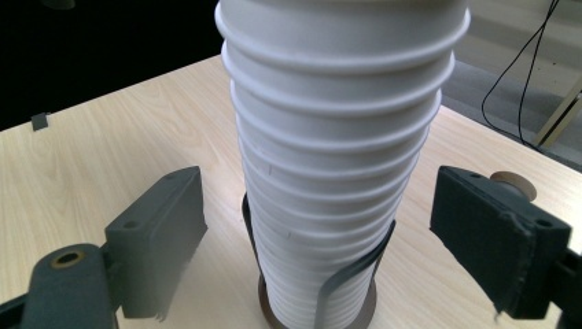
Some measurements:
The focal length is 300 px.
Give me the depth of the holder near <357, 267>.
6.3 inches

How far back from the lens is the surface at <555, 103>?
50.7 inches

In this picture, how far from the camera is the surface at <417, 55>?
3.3 inches

